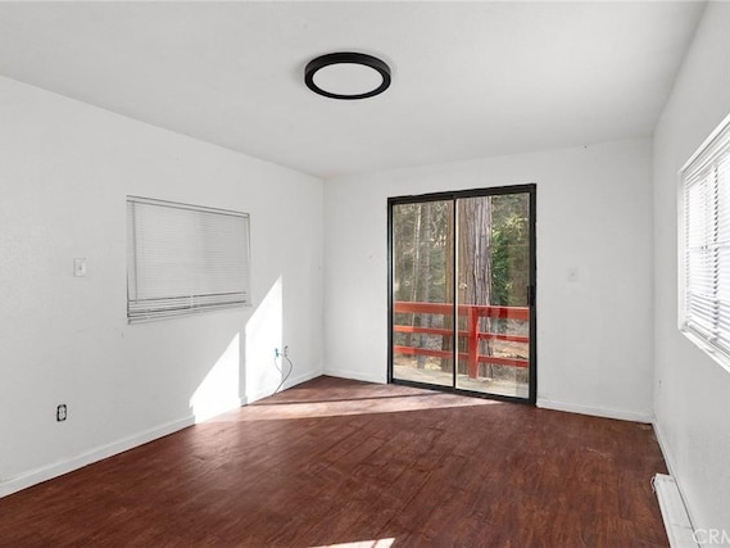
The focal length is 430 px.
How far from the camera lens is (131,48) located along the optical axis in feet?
7.31

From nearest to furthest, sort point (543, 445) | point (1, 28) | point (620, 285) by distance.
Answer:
point (1, 28)
point (543, 445)
point (620, 285)

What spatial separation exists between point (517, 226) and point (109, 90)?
363cm

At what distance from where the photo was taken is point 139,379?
3.35 m

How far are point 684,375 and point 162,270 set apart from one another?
3.70 meters

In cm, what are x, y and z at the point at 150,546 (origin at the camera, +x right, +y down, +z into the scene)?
(-106, 135, 213)

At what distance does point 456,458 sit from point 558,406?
1618 millimetres

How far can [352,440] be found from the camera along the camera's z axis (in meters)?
3.43

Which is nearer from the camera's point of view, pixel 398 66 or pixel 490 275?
pixel 398 66

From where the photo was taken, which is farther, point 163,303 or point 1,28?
point 163,303

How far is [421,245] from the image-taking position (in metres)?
4.95

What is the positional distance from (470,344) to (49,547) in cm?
373

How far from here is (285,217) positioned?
4889 millimetres

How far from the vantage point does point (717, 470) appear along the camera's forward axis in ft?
5.90

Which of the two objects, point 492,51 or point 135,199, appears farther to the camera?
point 135,199

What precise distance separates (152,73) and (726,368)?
3.16m

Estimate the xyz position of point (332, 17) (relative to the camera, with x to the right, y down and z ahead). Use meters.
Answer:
(-0.15, -1.17, 1.97)

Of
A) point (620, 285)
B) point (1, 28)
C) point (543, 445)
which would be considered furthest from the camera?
point (620, 285)

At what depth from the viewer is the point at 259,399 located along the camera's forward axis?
4500 mm

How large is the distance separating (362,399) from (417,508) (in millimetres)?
2051

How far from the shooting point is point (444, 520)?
2362 mm

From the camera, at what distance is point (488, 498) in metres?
2.58

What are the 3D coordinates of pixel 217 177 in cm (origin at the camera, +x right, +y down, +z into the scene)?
(-138, -90, 403)
